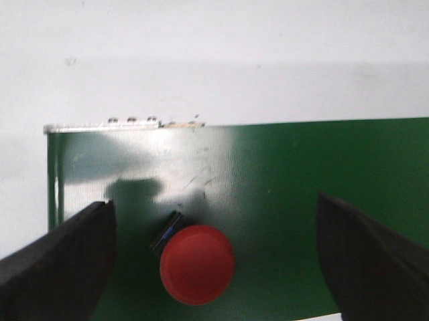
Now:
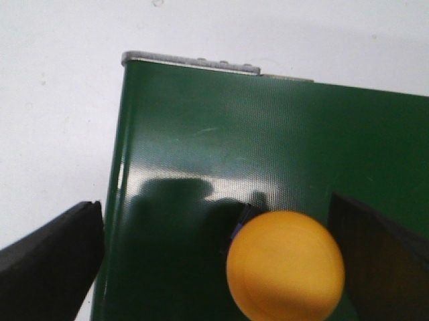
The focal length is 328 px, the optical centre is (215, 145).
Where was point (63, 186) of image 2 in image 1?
[11, 237]
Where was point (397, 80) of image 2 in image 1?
[281, 100]
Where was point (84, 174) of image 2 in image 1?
[29, 224]
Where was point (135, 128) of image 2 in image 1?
[64, 187]
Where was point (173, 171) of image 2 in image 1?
hidden
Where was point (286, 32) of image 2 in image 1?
[187, 72]
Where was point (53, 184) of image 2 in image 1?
[2, 237]
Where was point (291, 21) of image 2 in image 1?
[189, 62]
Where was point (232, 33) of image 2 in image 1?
[141, 80]
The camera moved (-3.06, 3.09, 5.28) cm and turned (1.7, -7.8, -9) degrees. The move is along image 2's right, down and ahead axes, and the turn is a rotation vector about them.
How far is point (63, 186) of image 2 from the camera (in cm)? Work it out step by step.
Match in image 1: (11, 237)
Lens distortion: small
Corrected for the turn = (11, 237) rotated by (-1.7, 7.8, 9) degrees = (56, 213)
Shift in y = 213 - 186 = 27 px
Pixels from centre = 213 - 145 = 68 px
Depth = (focal length * move down - pixels from centre * move ahead) / shift = (328 * 3.09 - 68 * 5.28) / 27 = (1013.52 - 359.04) / 27 = 654.48 / 27 = 24.2 cm
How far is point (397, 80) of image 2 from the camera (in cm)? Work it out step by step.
Match in image 1: (281, 100)
Lens distortion: small
Corrected for the turn = (281, 100) rotated by (-1.7, 7.8, 9) degrees = (334, 123)
Shift in x = 334 - 397 = -63 px
Pixels from centre = 334 - 215 = 119 px
Depth = (focal length * move right - pixels from centre * move ahead) / shift = (328 * (-3.06) - 119 * 5.28) / (-63) = (-1003.68 - 628.32) / (-63) = -1632 / (-63) = 25.9 cm
